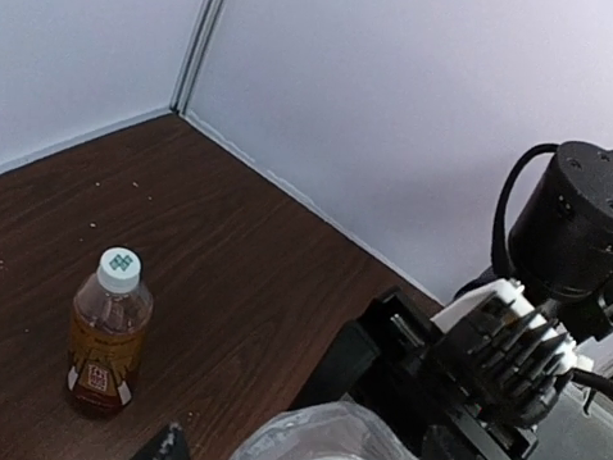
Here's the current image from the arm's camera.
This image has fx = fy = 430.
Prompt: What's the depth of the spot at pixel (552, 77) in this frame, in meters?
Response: 0.537 m.

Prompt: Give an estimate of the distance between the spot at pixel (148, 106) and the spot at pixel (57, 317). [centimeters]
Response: 49.6 cm.

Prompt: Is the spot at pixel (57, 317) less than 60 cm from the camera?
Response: Yes.

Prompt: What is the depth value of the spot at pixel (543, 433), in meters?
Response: 0.573 m.

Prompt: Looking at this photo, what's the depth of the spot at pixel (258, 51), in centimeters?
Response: 73.8 cm.

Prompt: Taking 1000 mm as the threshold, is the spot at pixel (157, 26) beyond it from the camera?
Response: No.

